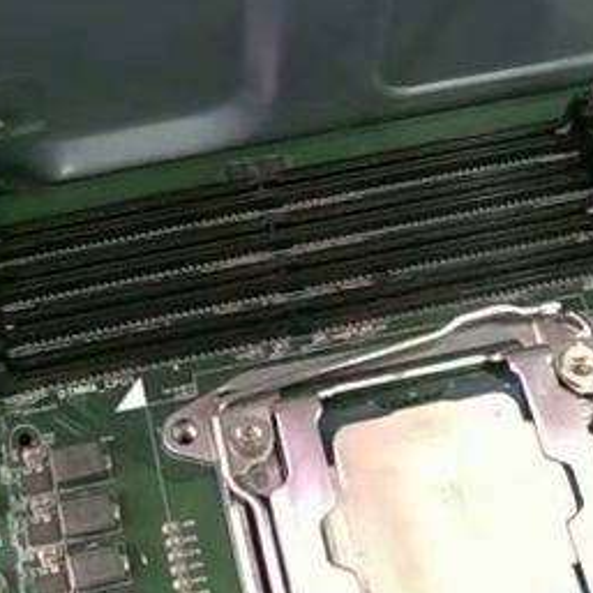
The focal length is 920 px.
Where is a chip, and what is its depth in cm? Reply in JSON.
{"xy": [88, 515], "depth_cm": 17.6}
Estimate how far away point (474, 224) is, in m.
0.200
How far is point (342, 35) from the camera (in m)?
0.183
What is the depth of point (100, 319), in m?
0.192
